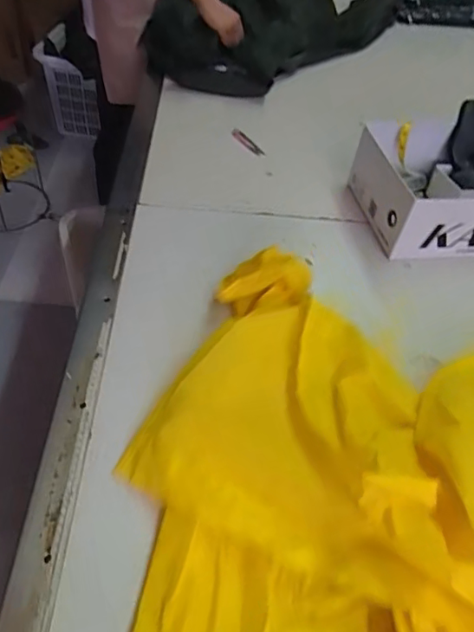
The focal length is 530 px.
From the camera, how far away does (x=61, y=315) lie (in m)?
1.86

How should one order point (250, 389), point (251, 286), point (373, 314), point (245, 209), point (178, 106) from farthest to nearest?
point (178, 106), point (373, 314), point (245, 209), point (251, 286), point (250, 389)

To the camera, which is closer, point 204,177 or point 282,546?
point 282,546

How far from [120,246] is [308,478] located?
0.48 meters

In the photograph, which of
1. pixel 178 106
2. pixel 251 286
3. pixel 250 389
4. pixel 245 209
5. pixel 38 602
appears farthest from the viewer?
pixel 178 106

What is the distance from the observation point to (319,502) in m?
0.53

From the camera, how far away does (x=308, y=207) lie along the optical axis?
3.247 feet

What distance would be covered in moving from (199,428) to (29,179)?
7.133 feet

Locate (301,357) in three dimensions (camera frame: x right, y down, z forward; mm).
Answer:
(76, 50, 640)

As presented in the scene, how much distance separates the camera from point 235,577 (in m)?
0.49

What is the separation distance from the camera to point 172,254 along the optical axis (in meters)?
0.94

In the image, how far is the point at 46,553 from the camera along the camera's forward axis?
514mm

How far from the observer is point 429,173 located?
41.63 inches

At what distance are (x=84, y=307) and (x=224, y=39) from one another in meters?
0.92

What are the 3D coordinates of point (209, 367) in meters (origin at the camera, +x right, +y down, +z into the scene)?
(-0.033, 0.060, 0.610)

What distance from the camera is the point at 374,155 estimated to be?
3.247ft

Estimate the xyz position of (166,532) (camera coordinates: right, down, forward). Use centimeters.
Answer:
(-7.0, 21.4, 51.5)

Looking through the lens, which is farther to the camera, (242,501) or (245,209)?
(245,209)

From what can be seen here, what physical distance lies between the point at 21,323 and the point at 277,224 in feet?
4.04

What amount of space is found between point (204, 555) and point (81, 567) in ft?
0.40

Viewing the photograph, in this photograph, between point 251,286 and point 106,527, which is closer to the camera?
point 106,527

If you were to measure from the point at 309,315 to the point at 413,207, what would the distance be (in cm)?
29.0

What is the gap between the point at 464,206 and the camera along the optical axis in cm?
86.2
